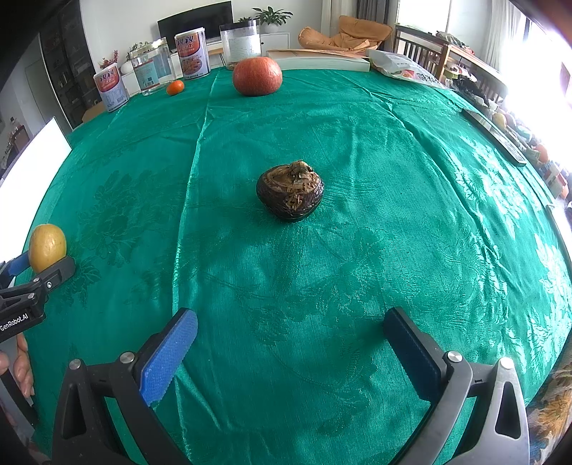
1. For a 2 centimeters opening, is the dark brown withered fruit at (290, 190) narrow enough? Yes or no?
No
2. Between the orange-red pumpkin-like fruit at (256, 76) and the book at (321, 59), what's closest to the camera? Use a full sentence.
For the orange-red pumpkin-like fruit at (256, 76) versus the book at (321, 59), closer to the camera is the orange-red pumpkin-like fruit.
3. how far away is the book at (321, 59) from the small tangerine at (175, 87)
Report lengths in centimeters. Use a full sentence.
A string stretched from the small tangerine at (175, 87) to the book at (321, 59) would measure 28.2 centimeters.
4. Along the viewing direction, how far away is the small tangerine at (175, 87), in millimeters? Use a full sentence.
The camera is separated from the small tangerine at (175, 87) by 281 millimeters.
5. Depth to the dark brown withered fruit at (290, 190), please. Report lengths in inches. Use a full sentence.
The z-distance from the camera to the dark brown withered fruit at (290, 190) is 4.8 inches.
